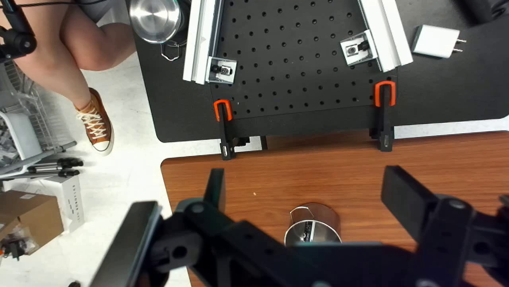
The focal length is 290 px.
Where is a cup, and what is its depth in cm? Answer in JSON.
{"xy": [325, 215], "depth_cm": 49.4}
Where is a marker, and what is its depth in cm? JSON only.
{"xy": [309, 231], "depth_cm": 47.2}
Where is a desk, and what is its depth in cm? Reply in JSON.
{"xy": [254, 179], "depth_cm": 55.4}
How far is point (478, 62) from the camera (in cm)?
42.5
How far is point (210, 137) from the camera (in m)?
0.582
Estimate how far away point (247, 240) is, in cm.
8.8
